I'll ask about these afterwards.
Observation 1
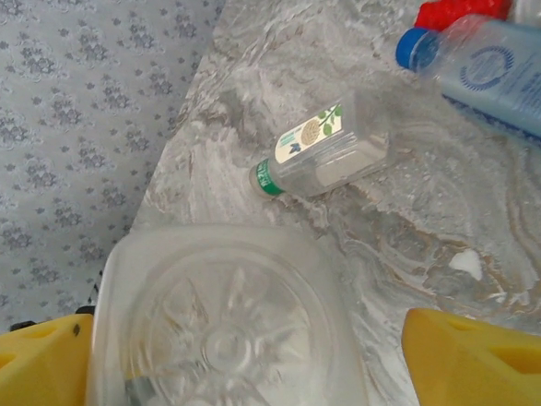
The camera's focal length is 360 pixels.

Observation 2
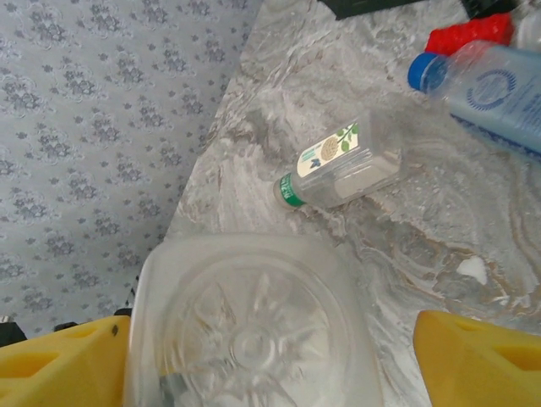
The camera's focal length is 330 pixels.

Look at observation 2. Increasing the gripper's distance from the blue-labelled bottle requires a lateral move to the left.
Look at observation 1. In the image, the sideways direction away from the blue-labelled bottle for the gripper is left.
